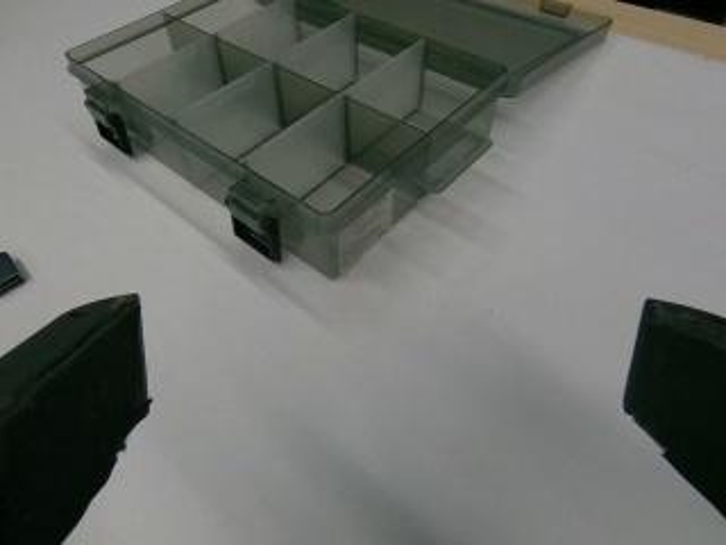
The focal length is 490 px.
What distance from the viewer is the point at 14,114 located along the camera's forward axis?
29.9 centimetres

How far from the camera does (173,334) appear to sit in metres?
0.197

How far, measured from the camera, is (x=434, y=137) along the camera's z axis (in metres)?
0.209

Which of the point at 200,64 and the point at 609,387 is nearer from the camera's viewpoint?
the point at 609,387

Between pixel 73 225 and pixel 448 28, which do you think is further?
pixel 448 28

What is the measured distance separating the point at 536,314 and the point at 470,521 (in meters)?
0.084

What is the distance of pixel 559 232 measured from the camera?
0.228m

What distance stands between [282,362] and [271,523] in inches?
2.22

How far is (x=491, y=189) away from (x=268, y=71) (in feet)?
0.413

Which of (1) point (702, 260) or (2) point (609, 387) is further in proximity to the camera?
(1) point (702, 260)

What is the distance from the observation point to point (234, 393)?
181 millimetres

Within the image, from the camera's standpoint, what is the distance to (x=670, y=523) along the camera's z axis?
152 millimetres

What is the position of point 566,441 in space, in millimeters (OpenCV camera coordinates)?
(67, 56, 167)

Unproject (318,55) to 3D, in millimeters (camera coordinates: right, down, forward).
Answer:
(-25, -119, 270)

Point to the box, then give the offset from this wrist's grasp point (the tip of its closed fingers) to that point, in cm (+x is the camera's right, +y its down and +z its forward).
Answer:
(228, 121), offset (-7.0, -8.2, 13.0)

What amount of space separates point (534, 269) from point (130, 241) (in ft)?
0.607

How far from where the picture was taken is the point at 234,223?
0.215 m

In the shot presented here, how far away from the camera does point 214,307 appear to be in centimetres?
20.5
